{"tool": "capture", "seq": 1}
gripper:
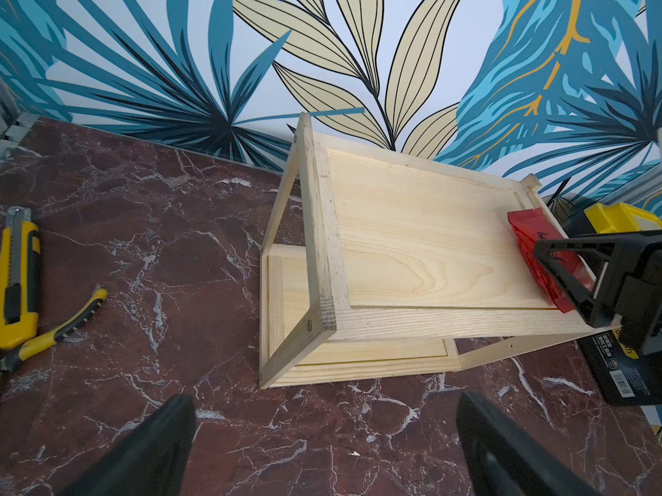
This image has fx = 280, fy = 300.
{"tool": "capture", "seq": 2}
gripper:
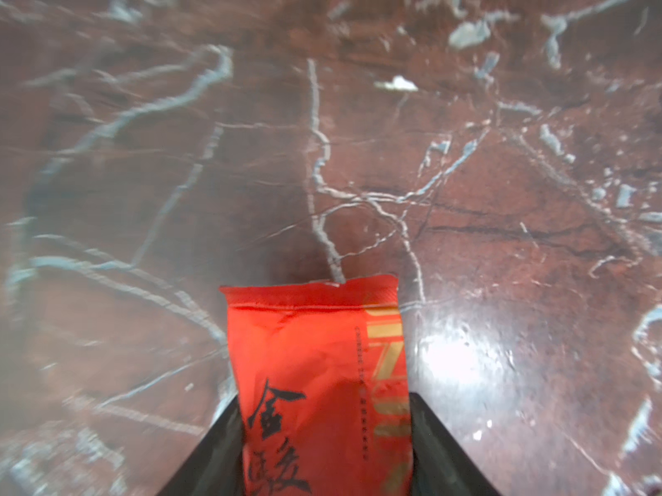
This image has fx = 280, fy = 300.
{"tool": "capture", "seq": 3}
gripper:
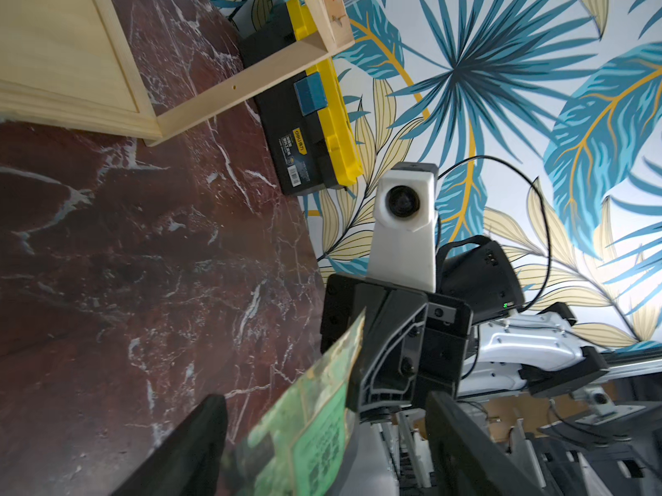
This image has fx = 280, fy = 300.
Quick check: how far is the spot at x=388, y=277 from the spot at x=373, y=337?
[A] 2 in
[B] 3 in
B
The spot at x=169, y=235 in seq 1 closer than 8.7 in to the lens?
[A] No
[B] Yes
A
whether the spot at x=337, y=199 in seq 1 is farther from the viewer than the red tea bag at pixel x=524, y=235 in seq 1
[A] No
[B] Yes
A
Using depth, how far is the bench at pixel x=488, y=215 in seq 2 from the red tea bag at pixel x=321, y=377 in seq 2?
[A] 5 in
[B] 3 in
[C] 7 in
B
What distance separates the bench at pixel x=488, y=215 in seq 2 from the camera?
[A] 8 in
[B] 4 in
B
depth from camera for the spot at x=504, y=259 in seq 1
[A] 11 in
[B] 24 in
A
